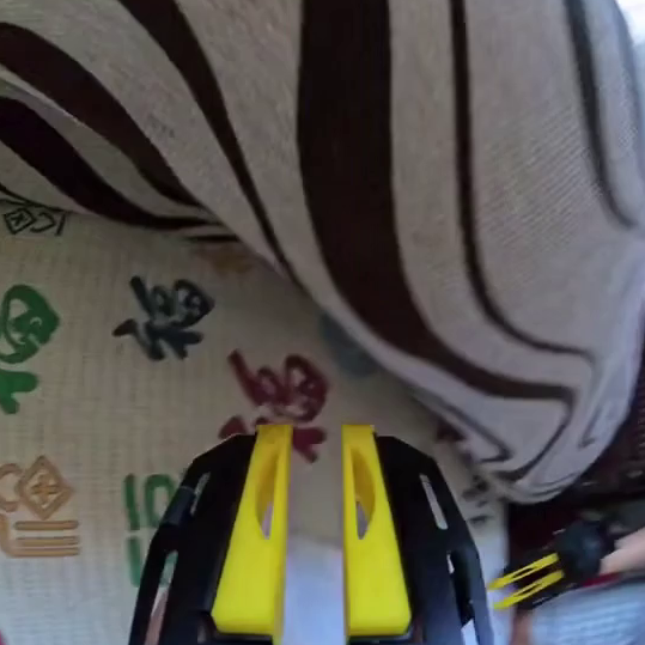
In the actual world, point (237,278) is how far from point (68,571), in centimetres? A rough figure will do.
Estimated: 24 cm.
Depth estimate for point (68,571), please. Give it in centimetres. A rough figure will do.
Approximately 11 cm.
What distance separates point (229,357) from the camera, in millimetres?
It's roughly 236 mm from the lens.
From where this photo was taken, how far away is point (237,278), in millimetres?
Close to 276 mm.
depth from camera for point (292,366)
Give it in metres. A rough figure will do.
Maybe 0.27 m.
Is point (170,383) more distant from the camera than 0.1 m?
Yes
